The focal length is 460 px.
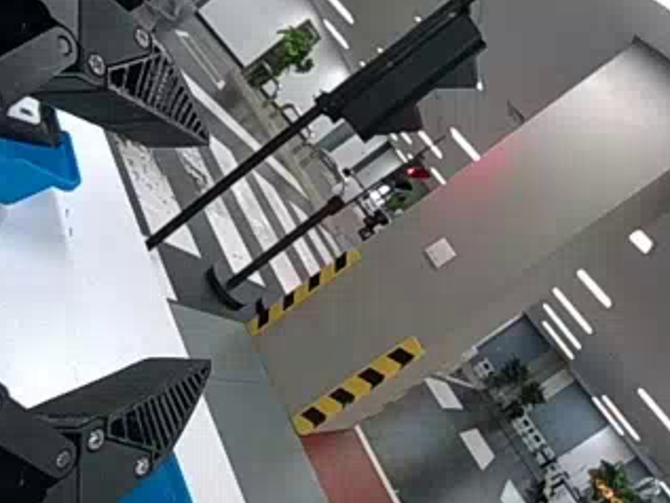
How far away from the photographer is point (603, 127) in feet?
7.425

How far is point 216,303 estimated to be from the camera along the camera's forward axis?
2.655 m

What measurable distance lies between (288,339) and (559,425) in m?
11.695

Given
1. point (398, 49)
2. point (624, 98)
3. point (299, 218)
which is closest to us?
point (398, 49)

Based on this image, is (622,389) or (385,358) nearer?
(385,358)

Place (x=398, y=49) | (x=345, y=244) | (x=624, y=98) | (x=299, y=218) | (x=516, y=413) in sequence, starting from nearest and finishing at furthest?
(x=398, y=49) < (x=624, y=98) < (x=299, y=218) < (x=345, y=244) < (x=516, y=413)

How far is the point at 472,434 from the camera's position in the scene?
23.518 feet

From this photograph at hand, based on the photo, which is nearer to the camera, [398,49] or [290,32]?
[398,49]

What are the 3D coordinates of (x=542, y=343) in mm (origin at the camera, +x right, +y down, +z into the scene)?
(5411, 2404, 11605)

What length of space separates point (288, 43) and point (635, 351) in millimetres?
8365

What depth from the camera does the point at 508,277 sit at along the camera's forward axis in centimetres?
222.5

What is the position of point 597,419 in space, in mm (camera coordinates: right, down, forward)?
(6763, 4347, 11331)

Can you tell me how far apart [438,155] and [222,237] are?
663.4 cm

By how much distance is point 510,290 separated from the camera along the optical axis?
2292 mm

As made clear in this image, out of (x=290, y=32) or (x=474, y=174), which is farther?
(x=290, y=32)

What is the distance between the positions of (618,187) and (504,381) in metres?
10.698

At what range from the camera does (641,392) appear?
716.0 cm

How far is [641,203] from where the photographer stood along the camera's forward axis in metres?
2.271

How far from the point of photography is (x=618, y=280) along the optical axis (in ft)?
16.179

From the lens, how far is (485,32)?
13.274 feet

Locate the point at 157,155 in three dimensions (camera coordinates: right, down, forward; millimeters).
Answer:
(-1253, -684, 3345)

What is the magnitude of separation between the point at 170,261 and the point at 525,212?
187.4 cm

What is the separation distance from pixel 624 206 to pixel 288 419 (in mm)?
2036
